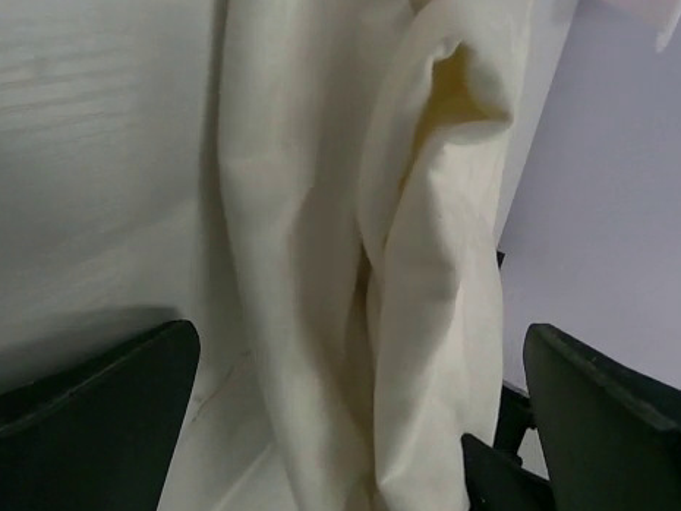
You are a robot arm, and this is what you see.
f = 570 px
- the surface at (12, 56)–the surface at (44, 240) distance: 3 centimeters
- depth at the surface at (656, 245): 81 centimeters
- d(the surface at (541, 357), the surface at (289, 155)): 8 centimeters
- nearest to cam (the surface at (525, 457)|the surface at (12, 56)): The surface at (12, 56)
